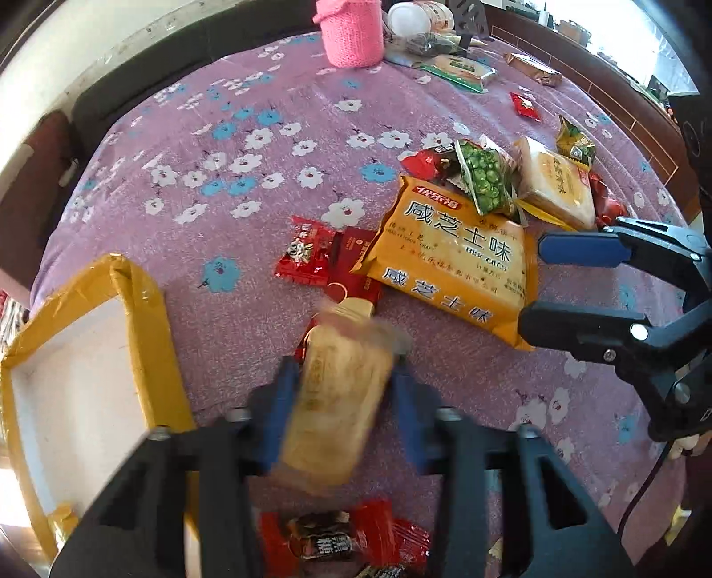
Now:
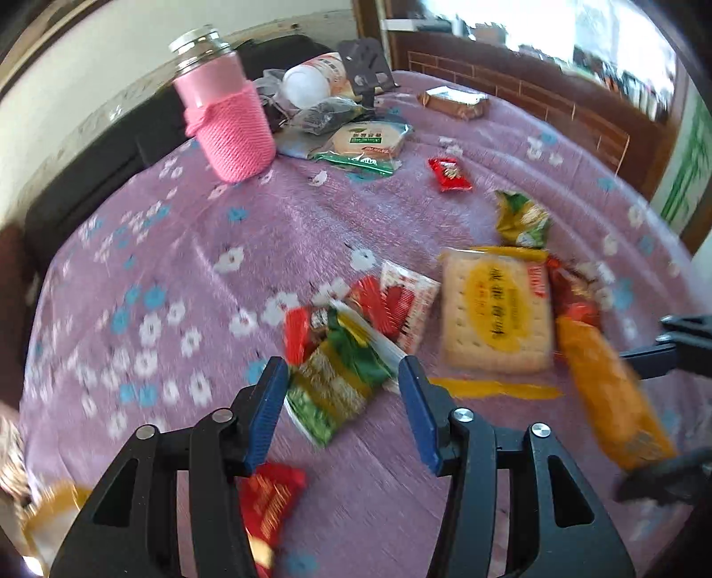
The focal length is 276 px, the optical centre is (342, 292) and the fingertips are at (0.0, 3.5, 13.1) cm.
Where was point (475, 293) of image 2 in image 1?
[544, 164]
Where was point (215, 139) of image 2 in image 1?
[340, 29]
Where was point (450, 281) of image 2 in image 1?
[527, 152]
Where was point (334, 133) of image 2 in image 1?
[434, 57]
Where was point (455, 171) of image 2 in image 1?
[530, 105]
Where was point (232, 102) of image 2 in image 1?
[364, 5]
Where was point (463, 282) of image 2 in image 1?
[536, 155]
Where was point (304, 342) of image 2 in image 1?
[434, 162]
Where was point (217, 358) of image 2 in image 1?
[332, 159]
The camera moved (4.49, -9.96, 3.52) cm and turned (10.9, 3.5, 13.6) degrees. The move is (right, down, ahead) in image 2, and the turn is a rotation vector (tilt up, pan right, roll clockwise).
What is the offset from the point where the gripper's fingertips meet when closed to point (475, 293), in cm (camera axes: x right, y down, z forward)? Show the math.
Same point in image 1: (544, 164)
Lens distortion: too large to triangulate
Depth ≈ 14.1 cm
Right of the camera ≈ 7.4 cm
Down from the camera ≈ 0.1 cm
Offset = (right, down, depth) - fingertips = (7.4, 0.1, 14.1) - (0.0, 3.5, 13.1) = (7.4, -3.4, 1.0) cm
Between the fingers? no
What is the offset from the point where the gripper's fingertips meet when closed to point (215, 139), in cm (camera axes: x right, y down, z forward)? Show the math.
Same point in image 1: (340, 29)
Lens distortion: large, but it has little effect on this depth
With the camera's turn undone = (340, 29) rotated by (-10.9, -3.5, -13.6) degrees = (277, 121)
Disparity in x = 277 - 215 = 62 px
Pixels from centre = 277 - 342 = -65 px
Depth = (focal length · move right - pixels from centre · move ahead) / disparity = (276 · 4.49 - (-65) · 3.52) / 62 = (1239.24 - (-228.8)) / 62 = 1468.04 / 62 = 23.7 cm
Right of the camera ≈ -13.5 cm
Down from the camera ≈ -16.2 cm
Offset = (right, down, depth) - fingertips = (-13.5, -16.2, 23.7) - (0.0, 3.5, 13.1) = (-13.5, -19.7, 10.6) cm
Between the fingers? no
